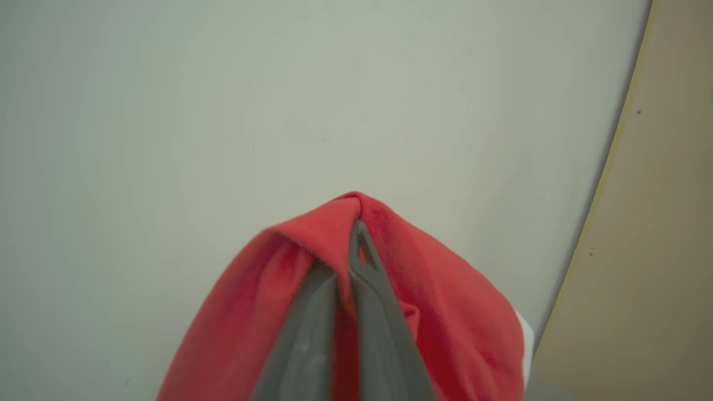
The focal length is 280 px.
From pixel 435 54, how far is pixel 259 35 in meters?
0.270

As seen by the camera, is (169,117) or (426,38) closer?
(169,117)

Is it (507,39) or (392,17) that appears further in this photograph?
(507,39)

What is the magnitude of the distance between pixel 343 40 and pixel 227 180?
0.241 meters

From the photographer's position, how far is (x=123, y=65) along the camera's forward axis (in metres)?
0.257

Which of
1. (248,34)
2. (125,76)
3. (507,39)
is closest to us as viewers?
(125,76)

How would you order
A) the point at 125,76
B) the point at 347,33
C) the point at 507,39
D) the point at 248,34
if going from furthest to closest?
the point at 507,39 > the point at 347,33 > the point at 248,34 > the point at 125,76

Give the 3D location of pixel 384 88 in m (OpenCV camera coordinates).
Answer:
(0.041, -0.204, 0.402)

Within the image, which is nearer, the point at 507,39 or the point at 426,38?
the point at 426,38

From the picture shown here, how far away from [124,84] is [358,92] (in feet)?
0.903

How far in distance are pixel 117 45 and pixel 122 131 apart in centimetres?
8.4

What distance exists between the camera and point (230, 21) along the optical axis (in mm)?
289

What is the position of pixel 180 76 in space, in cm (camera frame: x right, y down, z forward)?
(-19.2, -16.0, 28.2)

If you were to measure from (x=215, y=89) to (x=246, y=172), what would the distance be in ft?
0.326

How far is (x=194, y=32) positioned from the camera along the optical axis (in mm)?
276

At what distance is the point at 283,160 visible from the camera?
0.360 m

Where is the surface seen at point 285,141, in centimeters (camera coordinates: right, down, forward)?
(-9.6, -10.9, 35.5)

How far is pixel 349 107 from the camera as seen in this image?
38.9 centimetres

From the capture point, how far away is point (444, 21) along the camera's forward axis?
1.356ft

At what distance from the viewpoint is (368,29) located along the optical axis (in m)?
0.364

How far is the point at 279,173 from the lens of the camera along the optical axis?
0.362 meters

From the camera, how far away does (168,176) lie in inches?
11.88

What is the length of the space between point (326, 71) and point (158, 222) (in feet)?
0.928
